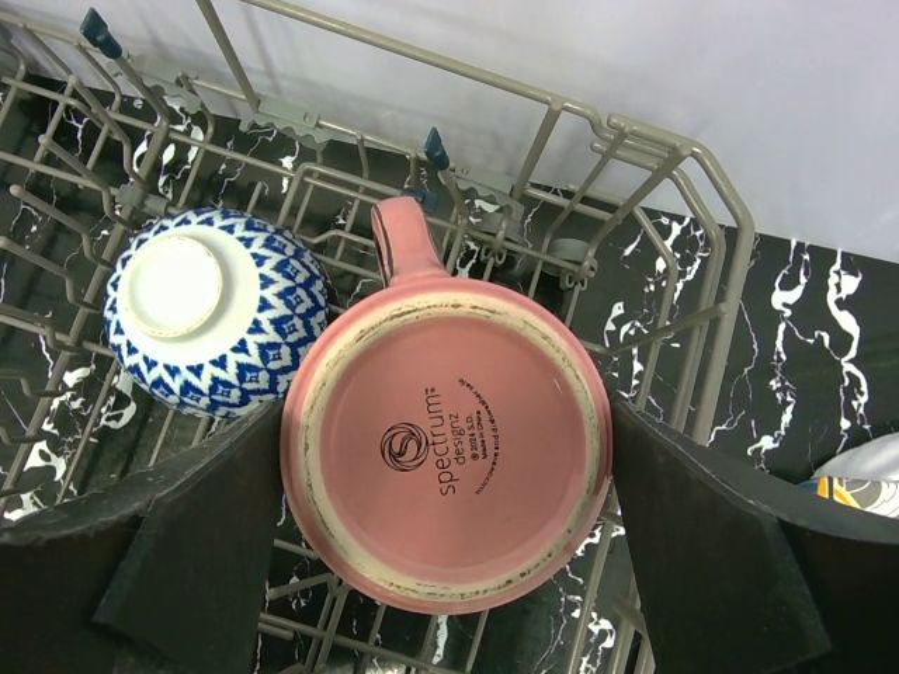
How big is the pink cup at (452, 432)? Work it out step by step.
True size ≈ 8.2 cm
Edges: (377, 597), (517, 293)
Size in the image = √((517 − 377)² + (597 − 293)²) = 335 px
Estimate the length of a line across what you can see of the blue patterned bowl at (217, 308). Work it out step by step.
True size ≈ 10.4 cm
Edges: (159, 400), (263, 222)
Size in the image = √((263 − 159)² + (400 − 222)²) = 206 px
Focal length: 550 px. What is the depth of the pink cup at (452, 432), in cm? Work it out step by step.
Distance = focal length × true size ÷ size in the image = 550 × 8.2 ÷ 335 = 13.5 cm
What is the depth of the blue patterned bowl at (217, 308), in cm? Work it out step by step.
Distance = focal length × true size ÷ size in the image = 550 × 10.4 ÷ 206 = 27.8 cm
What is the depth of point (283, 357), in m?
0.278
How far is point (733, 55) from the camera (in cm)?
22.5
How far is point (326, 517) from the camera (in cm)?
13.1
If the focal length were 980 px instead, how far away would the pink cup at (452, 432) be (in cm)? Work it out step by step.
Distance = focal length × true size ÷ size in the image = 980 × 8.2 ÷ 335 = 24.0 cm
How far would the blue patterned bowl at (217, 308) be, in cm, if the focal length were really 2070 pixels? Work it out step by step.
Distance = focal length × true size ÷ size in the image = 2070 × 10.4 ÷ 206 = 104.5 cm
